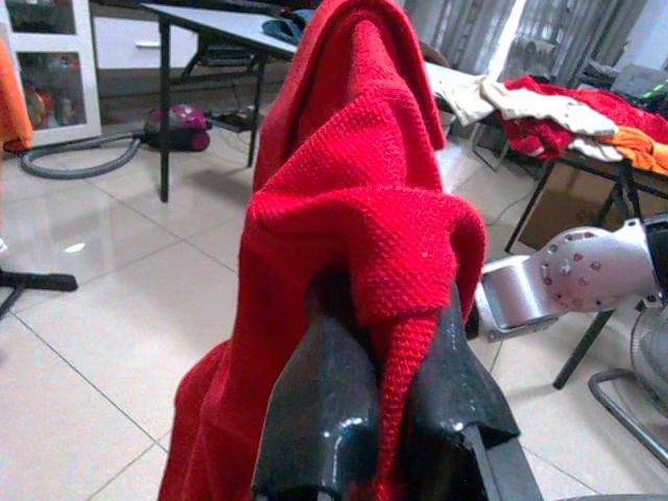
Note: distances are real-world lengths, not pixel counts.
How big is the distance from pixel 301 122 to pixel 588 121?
1079 millimetres

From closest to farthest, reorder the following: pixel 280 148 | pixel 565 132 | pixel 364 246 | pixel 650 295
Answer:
pixel 364 246, pixel 280 148, pixel 650 295, pixel 565 132

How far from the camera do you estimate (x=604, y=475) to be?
1.08m

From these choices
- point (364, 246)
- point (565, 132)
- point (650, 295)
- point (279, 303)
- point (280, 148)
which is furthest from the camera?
point (565, 132)

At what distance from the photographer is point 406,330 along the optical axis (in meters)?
0.06

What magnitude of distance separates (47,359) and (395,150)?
114.1 centimetres

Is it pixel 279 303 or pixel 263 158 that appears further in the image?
pixel 263 158

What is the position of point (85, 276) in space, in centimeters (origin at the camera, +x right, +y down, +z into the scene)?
(-70.9, 7.5, 119.2)

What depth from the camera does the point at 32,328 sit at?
102.1 cm

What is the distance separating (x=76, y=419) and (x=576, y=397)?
133.0 centimetres

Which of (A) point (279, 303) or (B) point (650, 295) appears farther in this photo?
(B) point (650, 295)

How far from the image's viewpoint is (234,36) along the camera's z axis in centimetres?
121.4

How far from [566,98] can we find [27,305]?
1436 millimetres

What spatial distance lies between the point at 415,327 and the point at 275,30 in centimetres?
143.5

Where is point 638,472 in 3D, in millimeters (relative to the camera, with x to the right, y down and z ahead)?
(780, 581, 1113)

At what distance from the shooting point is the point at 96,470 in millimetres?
818

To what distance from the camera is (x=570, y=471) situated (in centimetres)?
106.1

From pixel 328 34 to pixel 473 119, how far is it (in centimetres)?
102.8

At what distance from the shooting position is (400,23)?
0.378 feet

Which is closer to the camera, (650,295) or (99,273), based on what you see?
(650,295)

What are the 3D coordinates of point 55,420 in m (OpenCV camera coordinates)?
(-0.577, 0.349, 0.869)

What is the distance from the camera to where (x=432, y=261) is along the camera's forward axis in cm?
6.4

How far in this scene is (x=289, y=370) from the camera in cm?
6.3
